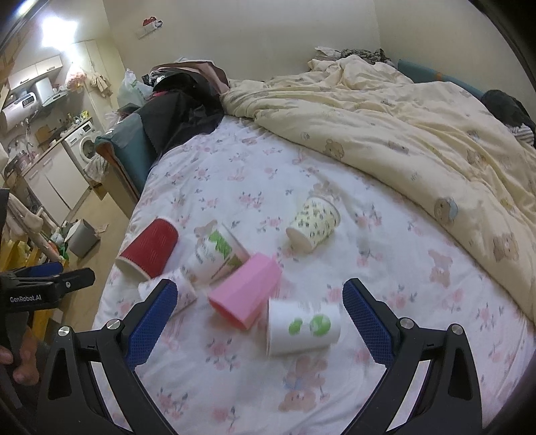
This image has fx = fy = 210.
**Question:** What length does the small patterned cup at [315, 222] have?
**Answer:** The length of the small patterned cup at [315, 222] is about 99 millimetres.

**Question:** Give the depth of the small patterned cup at [315, 222] relative to the camera.
**Answer:** The small patterned cup at [315, 222] appears at a camera distance of 297 millimetres.

**Question:** Estimate depth: the pink cup at [244, 292].
**Answer:** The range from the camera to the pink cup at [244, 292] is 239 millimetres.

**Question:** What's the z-distance of the cream quilt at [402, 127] from the camera?
**Answer:** From the viewpoint of this photo, the cream quilt is 403 millimetres away.

**Question:** How much distance lies between the cream quilt and the small patterned cup at [315, 222], point to point?
**Answer:** As the crow flies, the cream quilt to the small patterned cup at [315, 222] is 399 millimetres.

